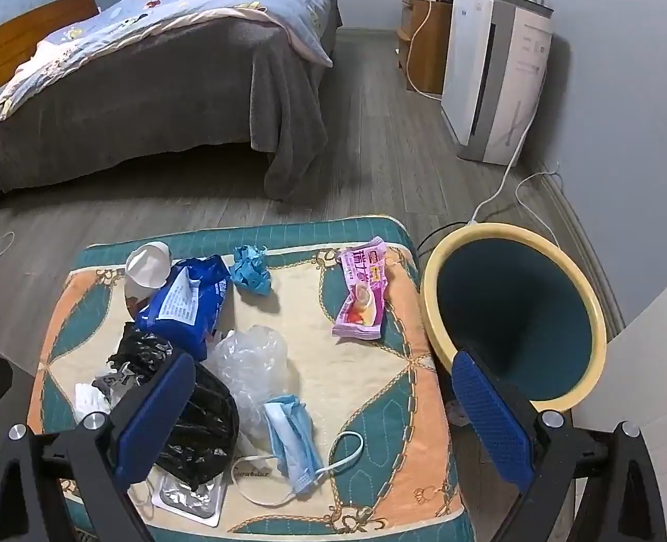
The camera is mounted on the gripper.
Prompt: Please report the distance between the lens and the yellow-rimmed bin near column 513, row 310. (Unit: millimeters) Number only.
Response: 456

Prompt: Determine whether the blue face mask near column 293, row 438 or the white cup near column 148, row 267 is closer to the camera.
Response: blue face mask

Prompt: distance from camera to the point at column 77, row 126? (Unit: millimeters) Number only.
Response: 716

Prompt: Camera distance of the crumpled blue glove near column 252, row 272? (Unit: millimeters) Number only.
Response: 342

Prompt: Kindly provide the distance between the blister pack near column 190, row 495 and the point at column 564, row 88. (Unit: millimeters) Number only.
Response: 1216

